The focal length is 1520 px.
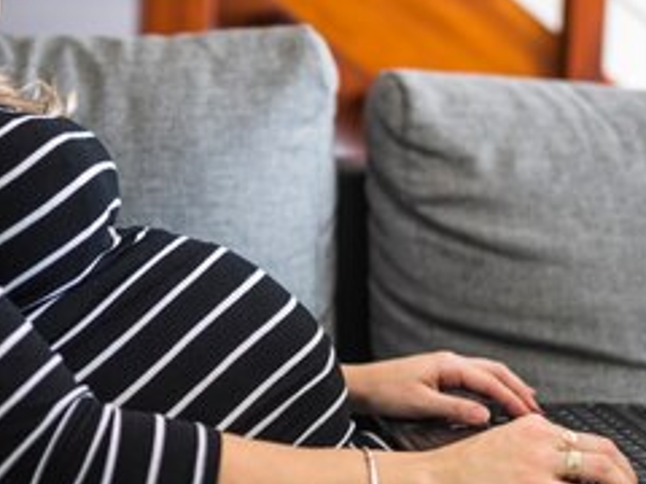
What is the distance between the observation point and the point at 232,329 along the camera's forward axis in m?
1.17

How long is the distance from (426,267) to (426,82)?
210 mm

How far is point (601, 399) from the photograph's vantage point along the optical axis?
160 cm

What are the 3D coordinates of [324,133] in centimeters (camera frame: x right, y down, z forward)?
(0, -12, 160)

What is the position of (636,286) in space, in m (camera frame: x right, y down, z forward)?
(0.33, 0.05, 1.62)

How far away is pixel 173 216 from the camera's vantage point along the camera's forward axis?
4.85 feet

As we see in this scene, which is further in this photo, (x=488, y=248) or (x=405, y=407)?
(x=488, y=248)

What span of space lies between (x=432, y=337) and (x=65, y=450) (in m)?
0.72

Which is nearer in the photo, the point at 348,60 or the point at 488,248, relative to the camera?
the point at 488,248

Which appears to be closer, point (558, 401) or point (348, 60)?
point (558, 401)

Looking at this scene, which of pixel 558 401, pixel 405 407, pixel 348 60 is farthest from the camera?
pixel 348 60

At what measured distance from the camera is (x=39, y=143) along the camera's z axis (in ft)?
3.63

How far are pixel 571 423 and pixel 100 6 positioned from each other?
2.14m

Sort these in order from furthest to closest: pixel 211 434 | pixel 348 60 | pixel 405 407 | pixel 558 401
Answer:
pixel 348 60, pixel 558 401, pixel 405 407, pixel 211 434

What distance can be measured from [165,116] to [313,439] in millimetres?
464

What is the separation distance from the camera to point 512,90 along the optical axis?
1.71 meters

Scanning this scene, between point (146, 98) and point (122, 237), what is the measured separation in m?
0.33

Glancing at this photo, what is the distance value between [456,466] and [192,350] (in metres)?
0.22

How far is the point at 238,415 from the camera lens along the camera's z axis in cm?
113

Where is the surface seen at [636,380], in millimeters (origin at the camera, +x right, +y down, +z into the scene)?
(328, 145, 1610)

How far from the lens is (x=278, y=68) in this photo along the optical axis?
1.57 meters

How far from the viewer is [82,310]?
1125 millimetres

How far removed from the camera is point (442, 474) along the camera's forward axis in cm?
104
